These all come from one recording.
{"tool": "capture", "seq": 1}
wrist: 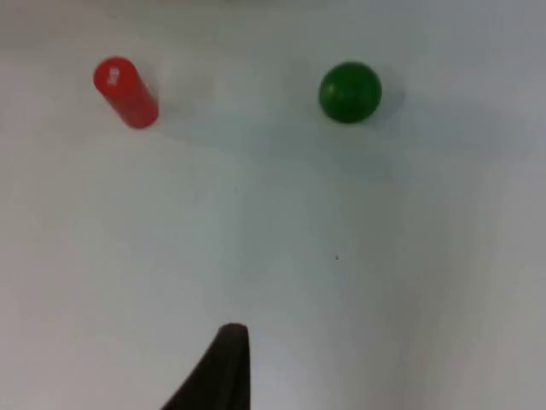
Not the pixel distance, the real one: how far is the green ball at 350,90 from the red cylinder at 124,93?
6.0 in

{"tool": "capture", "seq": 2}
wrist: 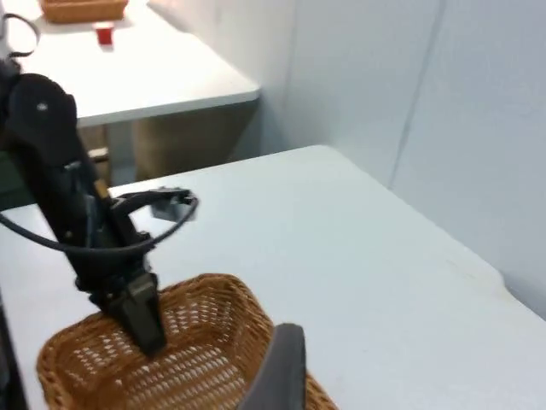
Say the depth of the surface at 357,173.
41.9 in

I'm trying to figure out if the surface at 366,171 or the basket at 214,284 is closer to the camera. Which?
the basket at 214,284

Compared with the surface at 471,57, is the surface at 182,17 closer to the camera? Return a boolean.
false

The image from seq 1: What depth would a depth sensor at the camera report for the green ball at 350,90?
14.2 in

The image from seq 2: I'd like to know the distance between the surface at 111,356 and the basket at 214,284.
4.7 in

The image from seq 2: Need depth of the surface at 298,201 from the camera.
37.6 in

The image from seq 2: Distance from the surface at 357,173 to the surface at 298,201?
7.0 in

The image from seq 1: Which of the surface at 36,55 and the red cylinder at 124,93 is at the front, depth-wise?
the red cylinder at 124,93

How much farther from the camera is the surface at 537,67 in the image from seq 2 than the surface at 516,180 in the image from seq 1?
13.2 in

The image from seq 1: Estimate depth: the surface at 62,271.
14.9 in

